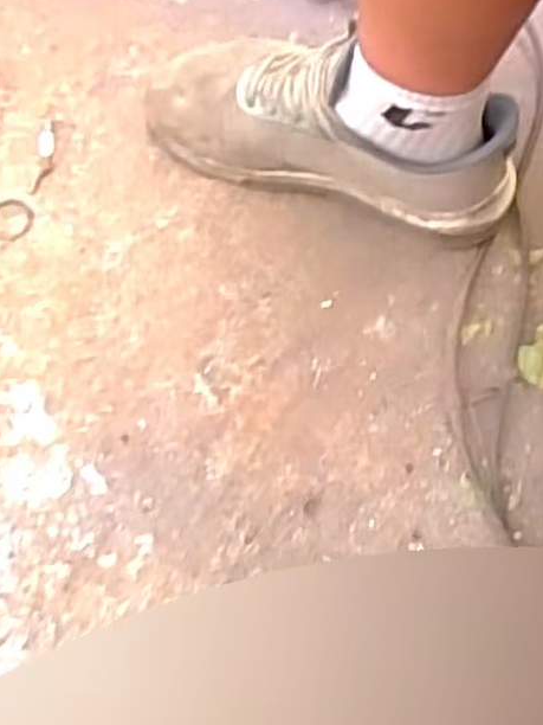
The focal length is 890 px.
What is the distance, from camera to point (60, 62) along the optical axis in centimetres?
79.0

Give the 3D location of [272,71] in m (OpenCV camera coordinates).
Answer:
(0.000, -0.228, 0.694)

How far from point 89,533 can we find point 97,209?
0.27 meters

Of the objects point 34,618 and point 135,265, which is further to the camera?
point 135,265

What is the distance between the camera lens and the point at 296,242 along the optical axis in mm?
746

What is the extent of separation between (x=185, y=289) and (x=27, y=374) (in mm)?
146

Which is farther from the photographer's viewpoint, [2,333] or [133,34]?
[133,34]

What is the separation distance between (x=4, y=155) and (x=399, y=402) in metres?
0.40

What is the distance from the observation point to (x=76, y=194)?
756 millimetres

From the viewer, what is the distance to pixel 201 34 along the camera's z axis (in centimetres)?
80.3

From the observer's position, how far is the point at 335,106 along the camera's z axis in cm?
63.7

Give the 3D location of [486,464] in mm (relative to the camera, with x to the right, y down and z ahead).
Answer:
(169, 80, 707)

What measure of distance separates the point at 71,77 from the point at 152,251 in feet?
0.60

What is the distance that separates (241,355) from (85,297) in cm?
13.9

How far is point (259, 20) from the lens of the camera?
2.638 feet

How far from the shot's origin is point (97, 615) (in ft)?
2.22

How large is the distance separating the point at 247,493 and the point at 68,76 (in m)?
0.40

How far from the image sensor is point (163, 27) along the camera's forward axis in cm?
80.1

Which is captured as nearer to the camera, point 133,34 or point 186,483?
point 186,483

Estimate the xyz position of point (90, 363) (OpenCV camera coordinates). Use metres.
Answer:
(-0.148, 0.000, 0.718)

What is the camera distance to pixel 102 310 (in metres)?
0.73
